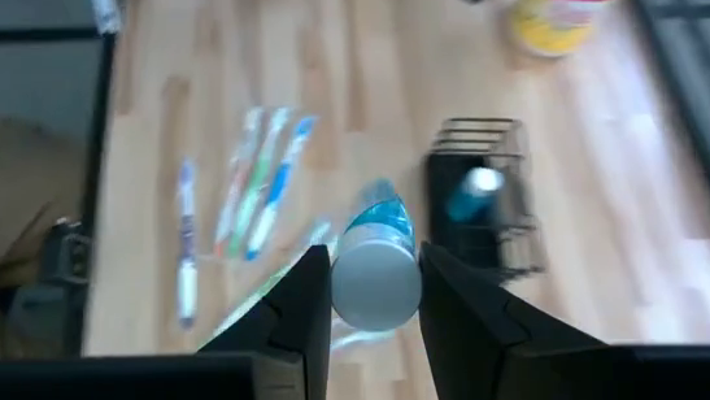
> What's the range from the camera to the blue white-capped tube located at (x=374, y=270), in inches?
~4.1 in
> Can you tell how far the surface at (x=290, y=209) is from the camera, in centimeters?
~48.5 cm
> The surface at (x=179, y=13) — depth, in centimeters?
~56.2 cm
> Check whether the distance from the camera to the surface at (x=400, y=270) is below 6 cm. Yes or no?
no
